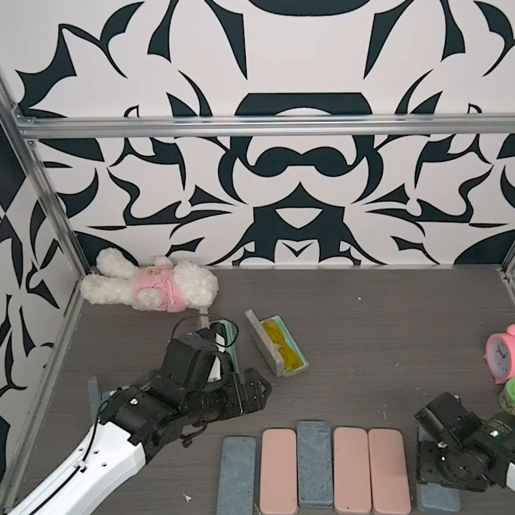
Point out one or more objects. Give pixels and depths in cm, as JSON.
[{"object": "mint case with white sunglasses", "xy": [314, 438], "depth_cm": 88.8}, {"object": "pink case with red glasses", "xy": [277, 446], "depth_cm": 87.7}, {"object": "white plush toy pink outfit", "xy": [177, 286], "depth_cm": 107.1}]
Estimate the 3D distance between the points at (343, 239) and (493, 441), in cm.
73.9
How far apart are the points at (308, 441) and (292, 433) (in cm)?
3.6
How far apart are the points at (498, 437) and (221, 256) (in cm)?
86.5
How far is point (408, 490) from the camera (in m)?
0.832
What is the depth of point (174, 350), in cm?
58.2
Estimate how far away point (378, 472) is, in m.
0.852
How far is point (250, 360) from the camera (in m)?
1.019
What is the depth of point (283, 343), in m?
1.045
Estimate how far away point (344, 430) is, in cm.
91.1
